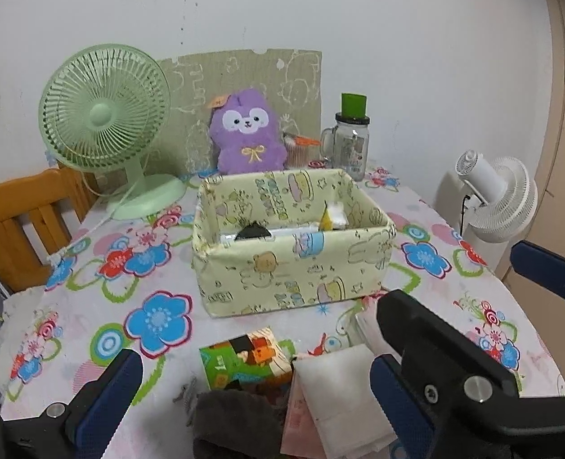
The distance between the lens and the yellow-green fabric box at [288, 274] is 26 centimetres.
From the folded white cloth at [346, 400] to the green desk fan at [108, 125] it is 45 centimetres.
From where the picture was taken, the purple plush at [247, 132] is about 52 centimetres away.
Along the camera's viewing axis, the green carton at [247, 359] is 22 centimetres out.
Along the camera's viewing axis, the folded white cloth at [346, 400] is 18 centimetres out.
The distance from the camera to the green desk fan at [108, 125] exceeds that to the dark grey cloth at [234, 427] by 19 centimetres.
The green lid at [353, 105] has a depth from the camera of 51 centimetres.
